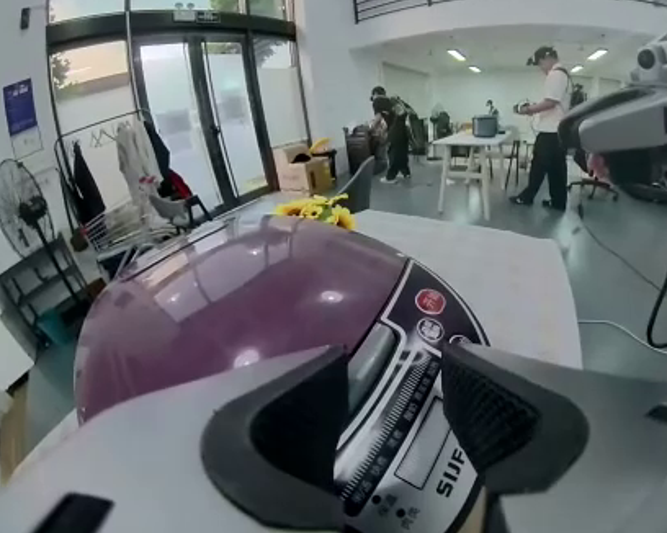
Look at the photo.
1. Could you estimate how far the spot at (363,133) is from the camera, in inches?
Approximately 144.4 in.
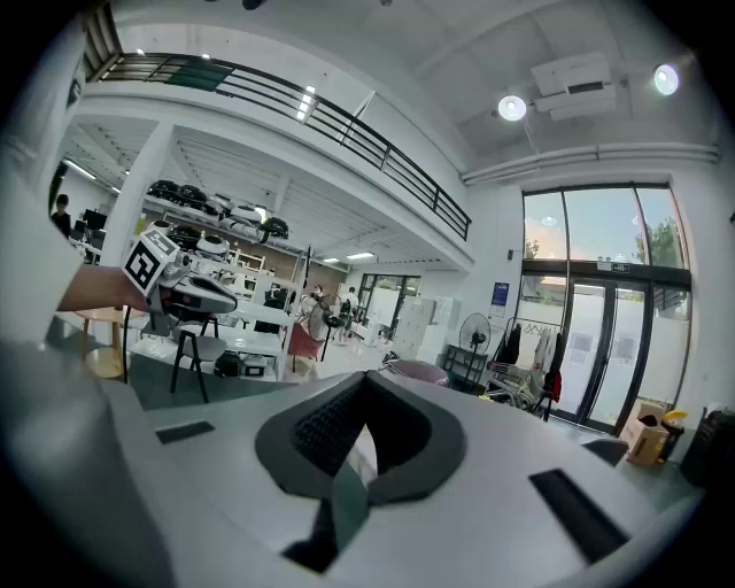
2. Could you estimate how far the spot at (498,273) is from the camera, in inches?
Approximately 118.9 in.
